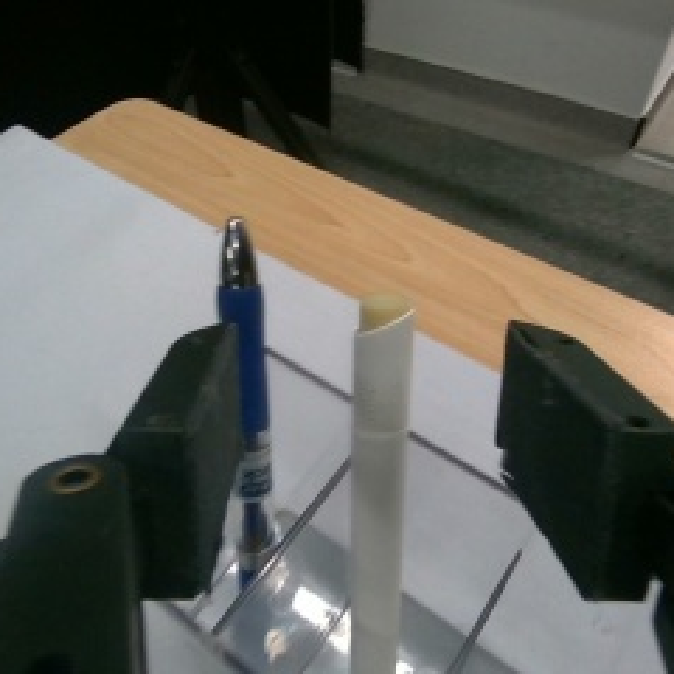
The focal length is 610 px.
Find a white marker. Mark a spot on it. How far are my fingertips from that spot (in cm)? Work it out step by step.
Where the fingertips would meet: at (364, 372), depth ≈ 11.2 cm
White marker: at (383, 464), depth ≈ 13.3 cm
Forward = object depth - fingertip depth = 13.3 - 11.2 = 2.1 cm
Right of the fingertips ≈ 0.6 cm
Down from the fingertips ≈ 2.1 cm
Distance = √(forward² + right² + down²) = √(2.1² + 0.6² + 2.1²) = 3.0 cm
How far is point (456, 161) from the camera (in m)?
1.479
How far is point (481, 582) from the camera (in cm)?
21.0
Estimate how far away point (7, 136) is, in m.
0.426
